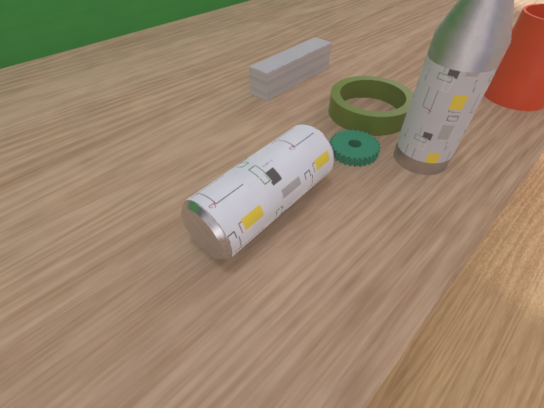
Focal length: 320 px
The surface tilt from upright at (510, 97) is 0 degrees.
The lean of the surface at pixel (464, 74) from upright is 1 degree.
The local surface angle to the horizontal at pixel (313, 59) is 90 degrees.
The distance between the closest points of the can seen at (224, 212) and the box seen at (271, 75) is 0.123 metres.
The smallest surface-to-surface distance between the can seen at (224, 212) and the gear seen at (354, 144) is 0.029 metres.
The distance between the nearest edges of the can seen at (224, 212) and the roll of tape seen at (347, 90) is 0.085 metres.
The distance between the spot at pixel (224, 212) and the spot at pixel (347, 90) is 0.272 metres.
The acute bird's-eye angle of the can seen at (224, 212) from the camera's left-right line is 49 degrees.
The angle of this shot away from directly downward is 43 degrees.
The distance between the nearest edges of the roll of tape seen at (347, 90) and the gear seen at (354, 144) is 0.009 metres.
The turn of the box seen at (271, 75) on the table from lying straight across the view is 47 degrees.
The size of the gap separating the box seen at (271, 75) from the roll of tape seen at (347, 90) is 0.061 metres.
